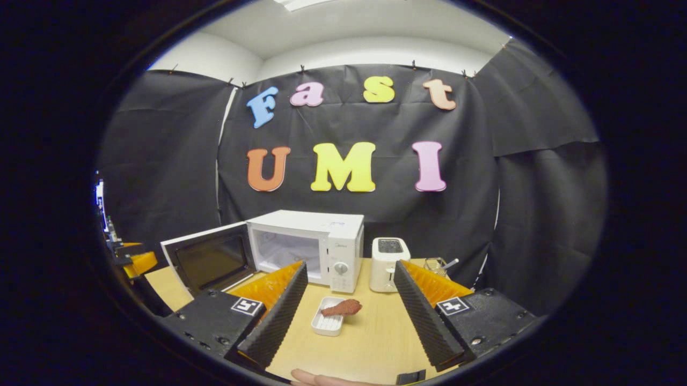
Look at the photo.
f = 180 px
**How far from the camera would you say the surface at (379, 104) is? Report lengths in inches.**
34.5 in

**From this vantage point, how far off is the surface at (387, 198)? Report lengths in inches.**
34.8 in

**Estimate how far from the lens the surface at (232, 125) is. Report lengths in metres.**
0.912 m

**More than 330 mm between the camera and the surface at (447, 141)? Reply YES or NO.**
YES

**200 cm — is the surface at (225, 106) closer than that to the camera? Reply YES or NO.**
YES

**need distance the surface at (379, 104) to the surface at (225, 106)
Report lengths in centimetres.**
114.0 cm

